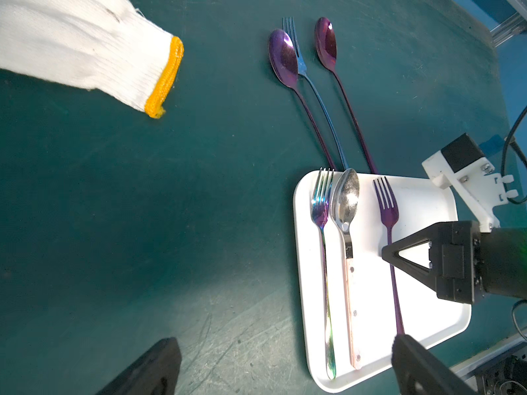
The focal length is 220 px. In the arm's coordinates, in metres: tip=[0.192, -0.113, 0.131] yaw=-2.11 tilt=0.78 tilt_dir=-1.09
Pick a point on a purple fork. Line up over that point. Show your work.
Purple fork: at (388, 204)
Going straight down, the gripper lands at: (226, 288)
Error right in the image ≈ 0.206 m
Error up in the image ≈ 0.085 m
Image right, in the arm's axes = (cos(yaw), sin(yaw)) = (cos(-2.11), sin(-2.11)) = (-0.513, -0.858)
Image up, in the arm's axes = (-sin(yaw), cos(yaw)) = (0.858, -0.513)
Move = error right * image right + error up * image up = 0.206 * (-0.513, -0.858) + 0.085 * (0.858, -0.513) = (-0.033, -0.220) m
New position = tip + move = (0.192, -0.113) + (-0.033, -0.220) = (0.159, -0.333) m
Length of the move = sqrt((-0.033)^2 + (-0.220)^2) = 0.222 m
Already lined up (within 0.02 m)? 0.222 >= 0.02, so no
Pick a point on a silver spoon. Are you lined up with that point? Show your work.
Silver spoon: at (344, 202)
Going straight down, the gripper lands at: (226, 288)
Error right in the image ≈ 0.122 m
Error up in the image ≈ 0.080 m
Image right, in the arm's axes = (cos(yaw), sin(yaw)) = (cos(-2.11), sin(-2.11)) = (-0.513, -0.858)
Image up, in the arm's axes = (-sin(yaw), cos(yaw)) = (0.858, -0.513)
Move = error right * image right + error up * image up = 0.122 * (-0.513, -0.858) + 0.080 * (0.858, -0.513) = (0.006, -0.146) m
New position = tip + move = (0.192, -0.113) + (0.006, -0.146) = (0.198, -0.259) m
Length of the move = sqrt(0.006^2 + (-0.146)^2) = 0.146 m
Lined up (within 0.02 m)? 0.146 >= 0.02, so no
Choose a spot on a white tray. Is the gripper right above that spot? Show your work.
White tray: at (434, 318)
Going straight down, the gripper lands at: (226, 288)
Error right in the image ≈ 0.296 m
Error up in the image ≈ -0.062 m
Image right, in the arm's axes = (cos(yaw), sin(yaw)) = (cos(-2.11), sin(-2.11)) = (-0.513, -0.858)
Image up, in the arm's axes = (-sin(yaw), cos(yaw)) = (0.858, -0.513)
Move = error right * image right + error up * image up = 0.296 * (-0.513, -0.858) + (-0.062) * (0.858, -0.513) = (-0.205, -0.222) m
New position = tip + move = (0.192, -0.113) + (-0.205, -0.222) = (-0.013, -0.335) m
Length of the move = sqrt((-0.205)^2 + (-0.222)^2) = 0.302 m
Lined up (within 0.02 m)? 0.302 >= 0.02, so no
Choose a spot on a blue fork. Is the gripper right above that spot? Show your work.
Blue fork: at (287, 22)
Going straight down, the gripper lands at: (226, 288)
Error right in the image ≈ 0.061 m
Error up in the image ≈ 0.291 m
Image right, in the arm's axes = (cos(yaw), sin(yaw)) = (cos(-2.11), sin(-2.11)) = (-0.513, -0.858)
Image up, in the arm's axes = (-sin(yaw), cos(yaw)) = (0.858, -0.513)
Move = error right * image right + error up * image up = 0.061 * (-0.513, -0.858) + 0.291 * (0.858, -0.513) = (0.218, -0.202) m
New position = tip + move = (0.192, -0.113) + (0.218, -0.202) = (0.410, -0.315) m
Length of the move = sqrt(0.218^2 + (-0.202)^2) = 0.297 m
Lined up (within 0.02 m)? 0.297 >= 0.02, so no
